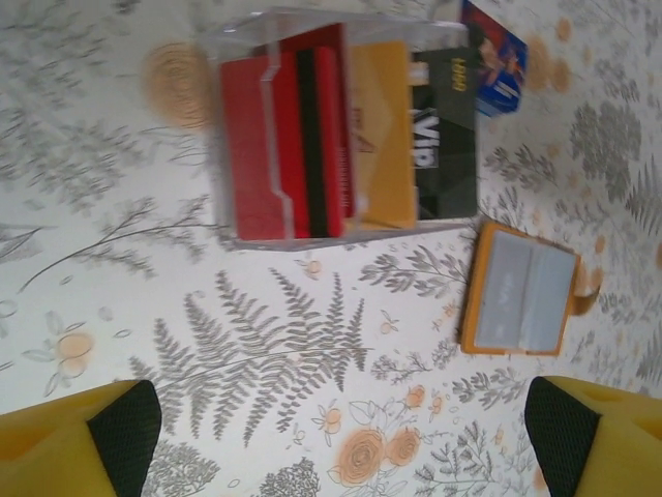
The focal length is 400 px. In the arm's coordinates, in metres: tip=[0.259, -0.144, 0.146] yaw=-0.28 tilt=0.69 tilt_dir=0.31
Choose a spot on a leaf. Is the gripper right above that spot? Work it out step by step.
Leaf: pixel (39, 356)
Where the gripper would land: (193, 299)
Gap right in the picture ≈ -0.065 m
Gap up in the picture ≈ -0.016 m
Picture right, in the arm's axes = (cos(yaw), sin(yaw)) = (cos(-0.28), sin(-0.28)) = (0.961, -0.276)
Picture up, in the arm's axes = (-sin(yaw), cos(yaw)) = (0.276, 0.961)
Move = gap right * picture right + gap up * picture up = -0.065 * (0.961, -0.276) + (-0.016) * (0.276, 0.961) = (-0.067, 0.003) m
Target = tip + move = (0.259, -0.144) + (-0.067, 0.003) = (0.192, -0.141) m
Distance to move = sqrt((-0.067)^2 + 0.003^2) = 0.067 m
Lined up (within 0.02 m)? 0.067 >= 0.02, so no
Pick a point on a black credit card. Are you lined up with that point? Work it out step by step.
Black credit card: pixel (445, 88)
Where the gripper would land: (193, 299)
Gap right in the picture ≈ 0.113 m
Gap up in the picture ≈ 0.104 m
Picture right, in the arm's axes = (cos(yaw), sin(yaw)) = (cos(-0.28), sin(-0.28)) = (0.961, -0.276)
Picture up, in the arm's axes = (-sin(yaw), cos(yaw)) = (0.276, 0.961)
Move = gap right * picture right + gap up * picture up = 0.113 * (0.961, -0.276) + 0.104 * (0.276, 0.961) = (0.137, 0.069) m
Target = tip + move = (0.259, -0.144) + (0.137, 0.069) = (0.396, -0.075) m
Distance to move = sqrt(0.137^2 + 0.069^2) = 0.153 m
Lined up (within 0.02 m)? 0.153 >= 0.02, so no
